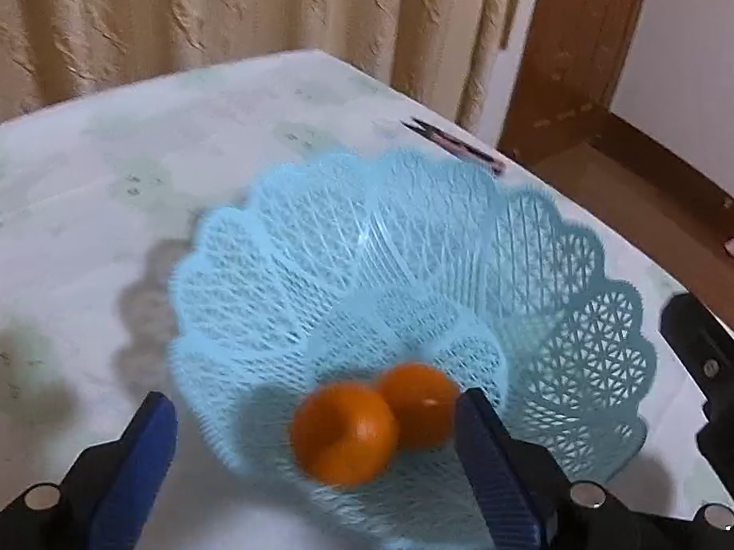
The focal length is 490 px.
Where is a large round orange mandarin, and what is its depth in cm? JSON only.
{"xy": [343, 433], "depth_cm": 15.8}
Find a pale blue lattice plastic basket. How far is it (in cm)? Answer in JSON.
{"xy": [352, 267], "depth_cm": 27.4}
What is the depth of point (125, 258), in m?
0.279
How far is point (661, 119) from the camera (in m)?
1.813
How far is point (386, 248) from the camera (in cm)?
28.0
